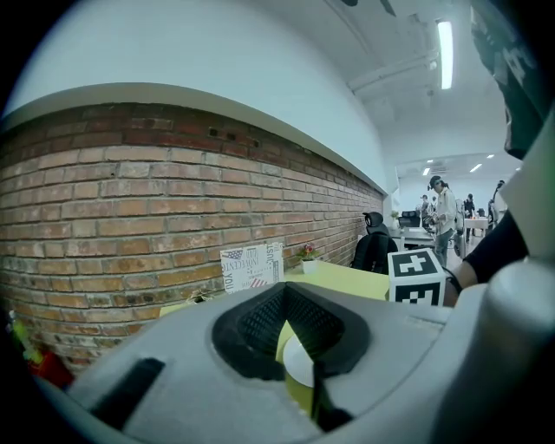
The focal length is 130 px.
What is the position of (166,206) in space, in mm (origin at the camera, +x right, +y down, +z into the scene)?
(-362, -44, 339)

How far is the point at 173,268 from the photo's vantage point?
13.55 inches

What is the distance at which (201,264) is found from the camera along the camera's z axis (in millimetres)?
406

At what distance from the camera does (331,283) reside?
1.627 feet

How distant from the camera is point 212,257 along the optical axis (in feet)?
1.41

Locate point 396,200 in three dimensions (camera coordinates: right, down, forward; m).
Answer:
(2.817, -0.483, 2.552)

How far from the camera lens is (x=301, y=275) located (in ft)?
1.97

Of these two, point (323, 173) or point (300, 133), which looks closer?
point (300, 133)

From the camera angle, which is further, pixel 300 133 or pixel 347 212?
pixel 347 212

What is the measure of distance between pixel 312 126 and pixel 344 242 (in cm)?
94.7

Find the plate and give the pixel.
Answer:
(298, 362)

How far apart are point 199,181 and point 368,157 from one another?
170.6 cm

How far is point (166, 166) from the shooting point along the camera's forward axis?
331mm

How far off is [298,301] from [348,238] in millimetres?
1228

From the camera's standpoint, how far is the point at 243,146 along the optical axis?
0.50 m

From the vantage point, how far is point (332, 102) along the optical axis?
773mm

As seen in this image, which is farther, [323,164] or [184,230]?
[323,164]

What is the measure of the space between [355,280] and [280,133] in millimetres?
746
